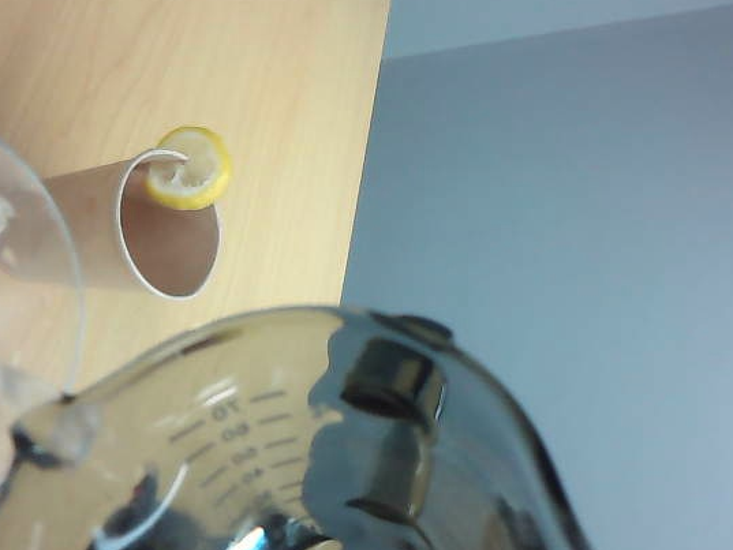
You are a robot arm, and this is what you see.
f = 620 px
The point at (478, 152) is at a depth of 2.01 metres.
By my estimate, the point at (543, 223) is 1.77 metres from the camera.
The distance separating the point at (478, 152) and the point at (543, 223) is roughly 0.38 metres.
The point at (238, 160) has a depth from the camera of 0.53 metres.
The camera depth at the point at (576, 384) is 1.51 metres.
Measured in 3D, the distance from the point at (105, 44) to the point at (535, 295) is 1.43 metres.
